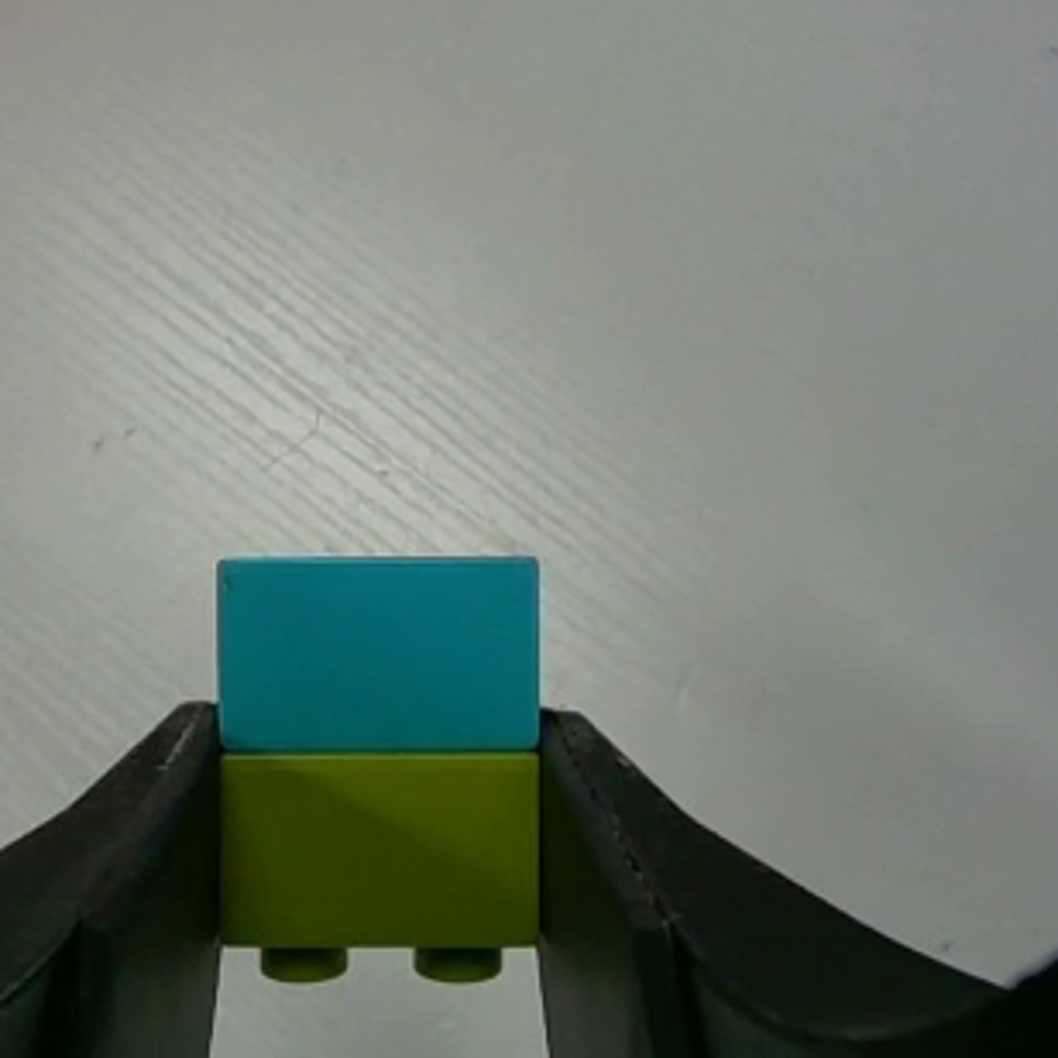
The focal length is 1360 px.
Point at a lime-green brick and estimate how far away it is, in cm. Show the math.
Pixel: (345, 846)
Edge pixels: (379, 757), (379, 946)
Size in the image = 946 − 757 = 189 px
True size ≈ 1.9 cm
Distance = focal length × true size / size in the image = 1360 × 1.9 / 189 = 13.7 cm
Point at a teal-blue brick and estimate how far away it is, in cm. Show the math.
Pixel: (345, 654)
Edge pixels: (221, 654), (537, 654)
Size in the image = 537 − 221 = 316 px
True size ≈ 3.1 cm
Distance = focal length × true size / size in the image = 1360 × 3.1 / 316 = 13.3 cm
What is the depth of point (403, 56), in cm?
33.1
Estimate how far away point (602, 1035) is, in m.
0.096
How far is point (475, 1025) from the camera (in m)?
0.260
